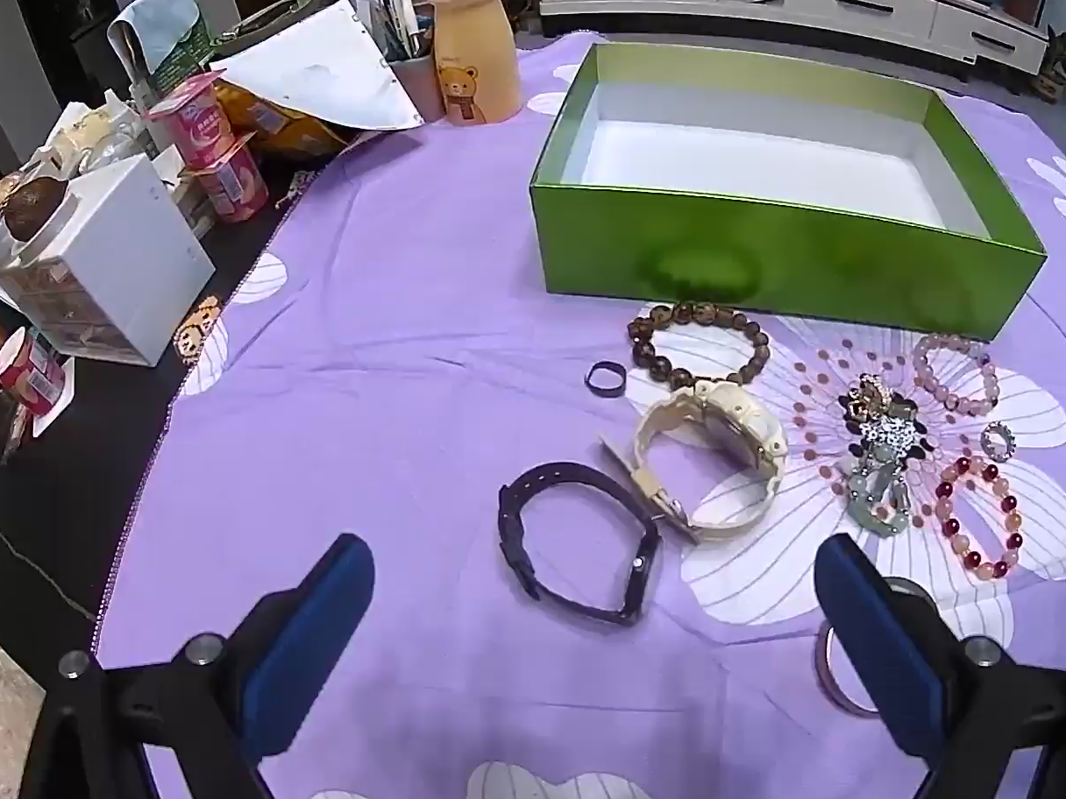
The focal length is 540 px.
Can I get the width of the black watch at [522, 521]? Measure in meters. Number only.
0.065
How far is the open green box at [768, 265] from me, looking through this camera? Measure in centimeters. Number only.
25.4
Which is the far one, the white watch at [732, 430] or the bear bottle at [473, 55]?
bear bottle
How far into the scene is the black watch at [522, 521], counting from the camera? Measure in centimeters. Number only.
22.2
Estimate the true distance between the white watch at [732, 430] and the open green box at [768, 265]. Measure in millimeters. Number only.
95
